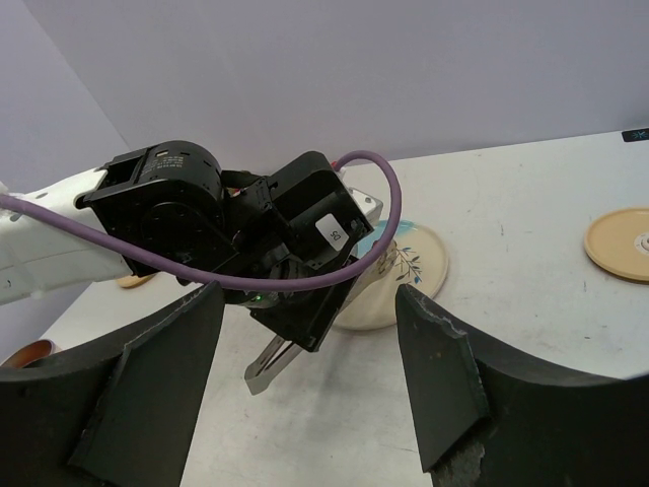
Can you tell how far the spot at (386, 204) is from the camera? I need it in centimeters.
69.3
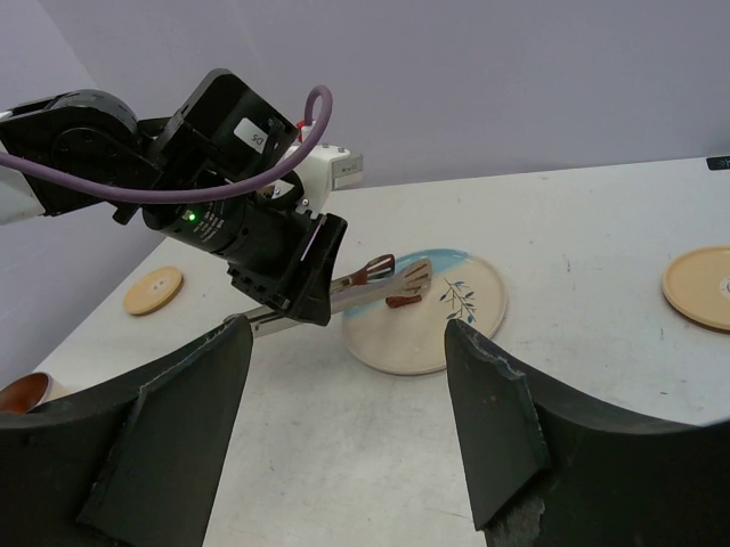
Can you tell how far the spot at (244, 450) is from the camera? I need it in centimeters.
49.1
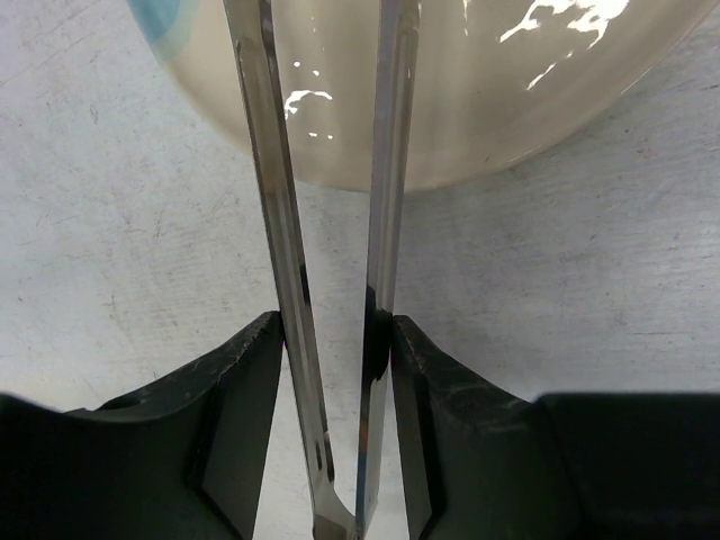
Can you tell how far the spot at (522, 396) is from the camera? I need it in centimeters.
17.1
